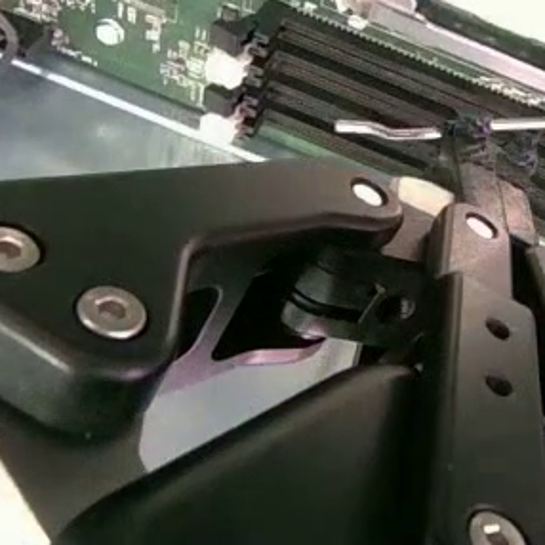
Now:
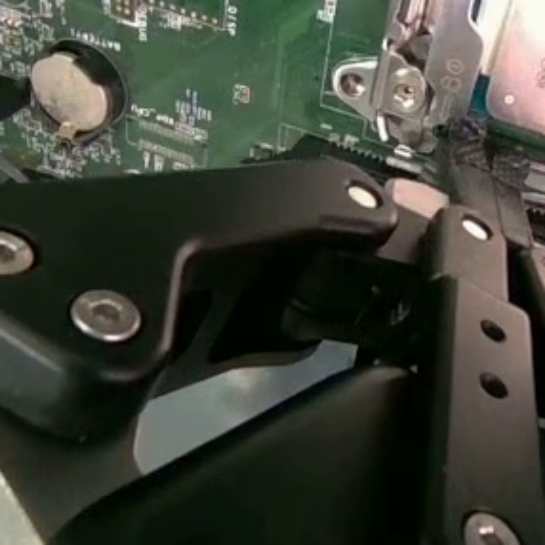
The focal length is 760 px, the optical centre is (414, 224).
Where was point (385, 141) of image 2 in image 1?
[341, 11]
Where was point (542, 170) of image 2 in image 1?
[476, 47]
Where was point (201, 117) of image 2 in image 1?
out of view
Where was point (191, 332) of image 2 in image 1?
on the gripper
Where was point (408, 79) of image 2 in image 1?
out of view
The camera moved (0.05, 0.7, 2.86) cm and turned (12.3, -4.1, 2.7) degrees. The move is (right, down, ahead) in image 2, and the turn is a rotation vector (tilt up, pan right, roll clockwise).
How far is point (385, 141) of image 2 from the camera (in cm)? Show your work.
In image 1: (341, 11)
Lens distortion: small
With the camera's turn undone = (341, 11) rotated by (-12.3, 4.1, -2.7) degrees = (392, 182)
Shift in y = 182 - 141 = 41 px
Pixels from centre = 182 - 224 = -42 px
Depth = (focal length × move down - pixels from centre × move ahead) / shift = (760 × 0.7 - (-42) × 2.86) / 41 = (532 - (-120.12)) / 41 = 652.12 / 41 = 15.9 cm
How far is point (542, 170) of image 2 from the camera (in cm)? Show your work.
In image 1: (476, 47)
Lens distortion: small
With the camera's turn undone = (476, 47) rotated by (-12.3, 4.1, -2.7) degrees = (524, 209)
Shift in y = 209 - 170 = 39 px
Pixels from centre = 209 - 224 = -15 px
Depth = (focal length × move down - pixels from centre × move ahead) / shift = (760 × 0.7 - (-15) × 2.86) / 39 = (532 - (-42.9)) / 39 = 574.9 / 39 = 14.7 cm
